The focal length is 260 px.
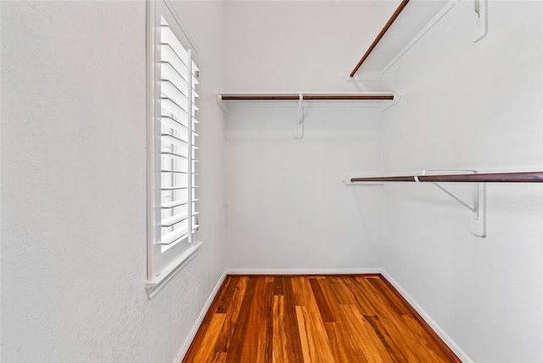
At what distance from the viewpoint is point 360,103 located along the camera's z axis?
241cm

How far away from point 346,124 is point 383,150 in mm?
420

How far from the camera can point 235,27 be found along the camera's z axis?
2416 mm

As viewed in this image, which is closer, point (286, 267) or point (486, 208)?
point (486, 208)

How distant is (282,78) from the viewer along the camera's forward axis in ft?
8.02

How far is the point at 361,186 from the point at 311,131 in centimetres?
70

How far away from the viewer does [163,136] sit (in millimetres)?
1108

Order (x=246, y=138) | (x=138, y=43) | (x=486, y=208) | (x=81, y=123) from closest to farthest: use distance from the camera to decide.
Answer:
(x=81, y=123) → (x=138, y=43) → (x=486, y=208) → (x=246, y=138)

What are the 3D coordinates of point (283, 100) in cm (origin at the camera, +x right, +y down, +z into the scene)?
(11, -73, 237)

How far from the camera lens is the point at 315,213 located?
2.47m

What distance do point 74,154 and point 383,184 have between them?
7.79 ft

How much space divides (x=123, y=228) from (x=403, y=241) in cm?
199

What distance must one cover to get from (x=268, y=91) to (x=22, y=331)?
2290mm

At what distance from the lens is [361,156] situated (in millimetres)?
2461

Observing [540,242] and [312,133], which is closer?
[540,242]

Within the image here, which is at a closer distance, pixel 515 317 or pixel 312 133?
pixel 515 317

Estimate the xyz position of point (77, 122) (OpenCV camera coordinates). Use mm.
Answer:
(-464, -140, 624)

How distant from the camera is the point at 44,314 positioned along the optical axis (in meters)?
0.53

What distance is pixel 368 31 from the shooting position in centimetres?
242

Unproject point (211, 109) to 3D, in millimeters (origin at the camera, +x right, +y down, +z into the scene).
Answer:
(-448, -541, 1953)

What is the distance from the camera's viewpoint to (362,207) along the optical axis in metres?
2.46

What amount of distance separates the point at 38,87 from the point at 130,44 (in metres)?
0.41

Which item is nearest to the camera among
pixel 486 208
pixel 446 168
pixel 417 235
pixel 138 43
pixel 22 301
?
pixel 22 301
